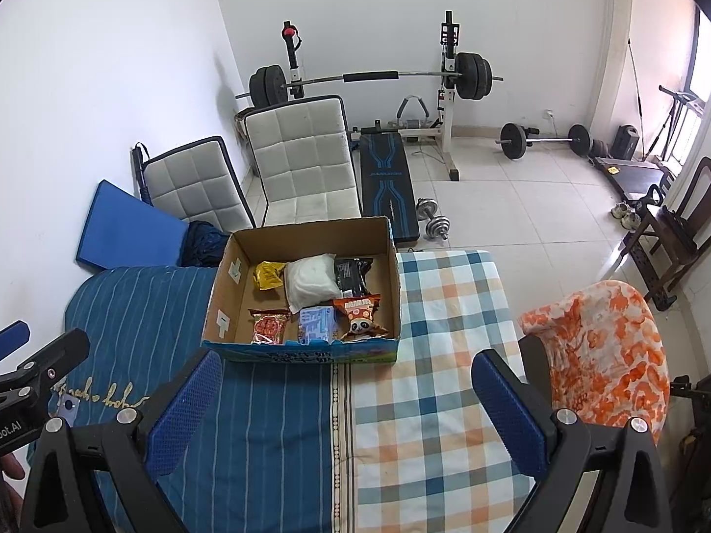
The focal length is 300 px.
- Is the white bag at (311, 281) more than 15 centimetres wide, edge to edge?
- No.
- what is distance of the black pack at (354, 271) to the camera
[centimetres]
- 59.4 centimetres.
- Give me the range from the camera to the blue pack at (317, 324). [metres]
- 0.524 metres.
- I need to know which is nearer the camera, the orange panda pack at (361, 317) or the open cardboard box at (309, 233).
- The orange panda pack.
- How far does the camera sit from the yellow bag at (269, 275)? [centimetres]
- 59.3 centimetres.
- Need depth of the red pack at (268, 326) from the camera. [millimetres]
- 546 millimetres.
